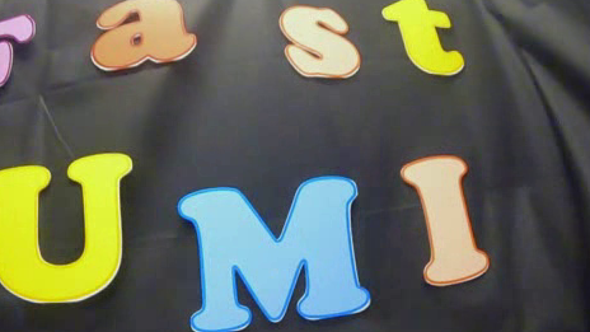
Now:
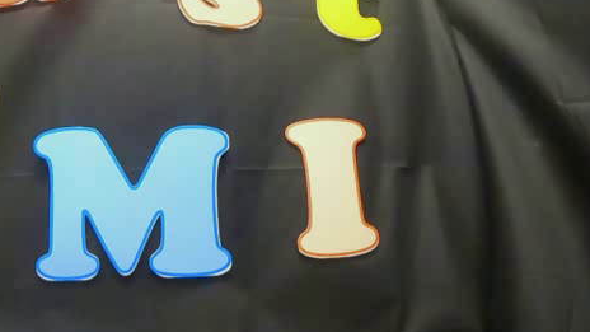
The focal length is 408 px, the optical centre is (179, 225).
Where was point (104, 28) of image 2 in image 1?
[223, 87]
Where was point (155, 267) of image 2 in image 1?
[303, 312]
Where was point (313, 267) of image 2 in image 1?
[438, 294]
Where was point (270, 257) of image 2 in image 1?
[401, 290]
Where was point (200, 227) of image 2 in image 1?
[340, 270]
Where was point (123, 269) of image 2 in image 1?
[274, 316]
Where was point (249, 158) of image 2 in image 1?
[374, 201]
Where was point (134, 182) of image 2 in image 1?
[277, 235]
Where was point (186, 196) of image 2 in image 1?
[325, 244]
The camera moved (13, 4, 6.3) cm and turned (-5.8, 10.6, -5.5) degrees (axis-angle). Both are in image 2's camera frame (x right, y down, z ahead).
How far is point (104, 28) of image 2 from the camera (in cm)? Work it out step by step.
In image 1: (223, 87)
Lens distortion: too large to triangulate
Depth by eye ≈ 72.2 cm
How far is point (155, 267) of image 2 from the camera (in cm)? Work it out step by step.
In image 1: (303, 312)
Lens distortion: too large to triangulate
Depth by eye ≈ 73.4 cm
